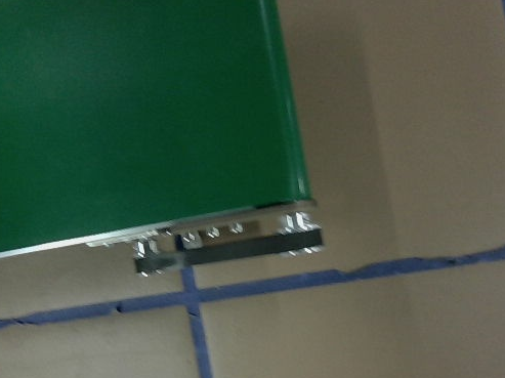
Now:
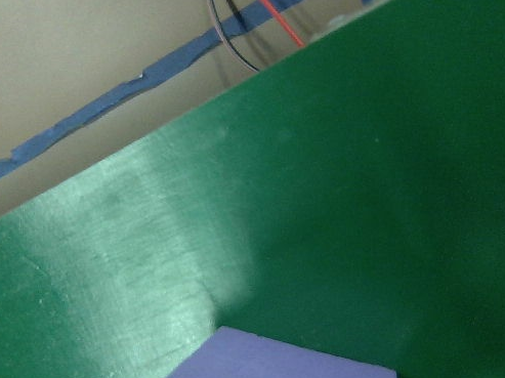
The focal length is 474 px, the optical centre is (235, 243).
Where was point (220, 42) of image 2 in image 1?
out of view
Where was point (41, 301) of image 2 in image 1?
out of view
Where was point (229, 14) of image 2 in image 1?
out of view
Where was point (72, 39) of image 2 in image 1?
out of view
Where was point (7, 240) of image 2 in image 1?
out of view
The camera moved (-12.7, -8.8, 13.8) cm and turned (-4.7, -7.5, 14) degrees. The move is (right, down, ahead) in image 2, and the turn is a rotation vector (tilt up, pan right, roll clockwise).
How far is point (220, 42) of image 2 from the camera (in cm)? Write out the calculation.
In image 1: out of view, so can't triangulate
Depth by eye ≈ 21.4 cm
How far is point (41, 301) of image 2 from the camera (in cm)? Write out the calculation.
In image 1: out of view, so can't triangulate
Depth by eye ≈ 18.5 cm
